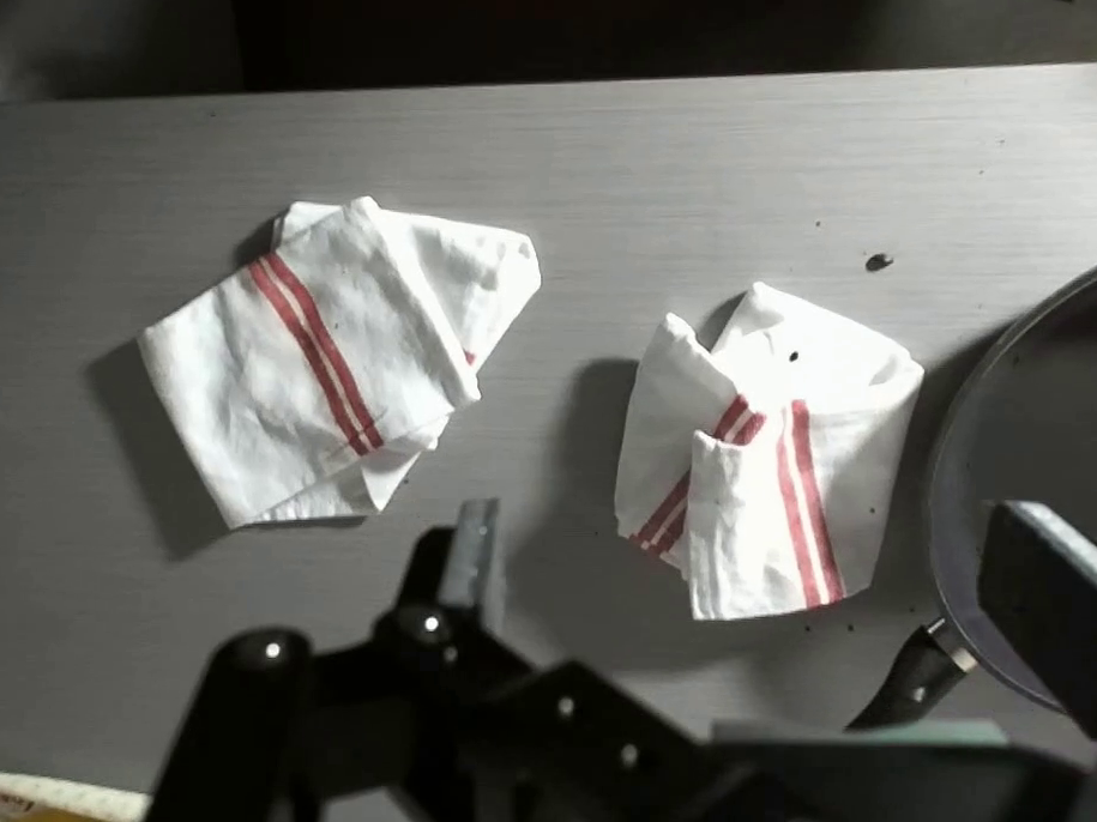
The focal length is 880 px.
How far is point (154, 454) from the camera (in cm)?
62.8
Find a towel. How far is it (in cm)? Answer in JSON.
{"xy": [767, 417], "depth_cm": 50.3}
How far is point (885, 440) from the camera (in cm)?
52.8
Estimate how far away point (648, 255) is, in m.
0.537
